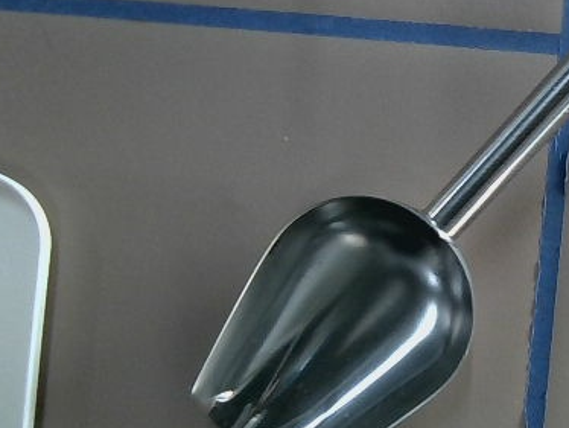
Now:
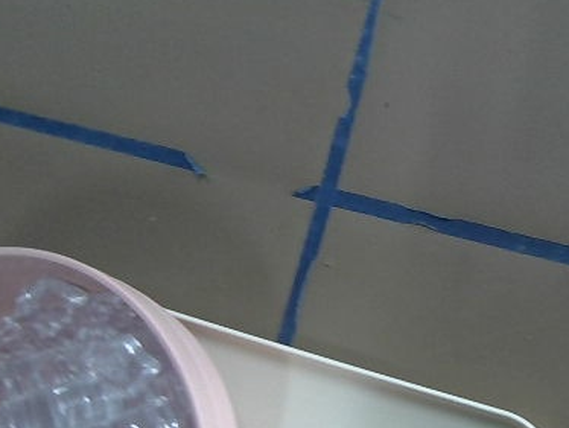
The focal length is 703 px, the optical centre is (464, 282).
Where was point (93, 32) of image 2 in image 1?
out of view
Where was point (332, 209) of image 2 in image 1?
out of view
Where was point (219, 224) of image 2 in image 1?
out of view
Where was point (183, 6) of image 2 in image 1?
out of view
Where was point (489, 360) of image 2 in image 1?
out of view
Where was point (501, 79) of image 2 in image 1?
out of view
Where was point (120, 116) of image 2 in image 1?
out of view
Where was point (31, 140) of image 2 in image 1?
out of view
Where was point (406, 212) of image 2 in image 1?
out of view
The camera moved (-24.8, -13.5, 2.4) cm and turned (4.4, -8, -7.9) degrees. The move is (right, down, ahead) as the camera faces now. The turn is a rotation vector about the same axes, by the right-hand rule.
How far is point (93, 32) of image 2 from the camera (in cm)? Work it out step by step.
Same point in image 1: out of view, so can't triangulate
Estimated depth ~ 42.8 cm
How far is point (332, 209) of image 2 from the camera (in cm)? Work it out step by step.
Same point in image 1: out of view, so can't triangulate
Estimated depth ~ 39.2 cm
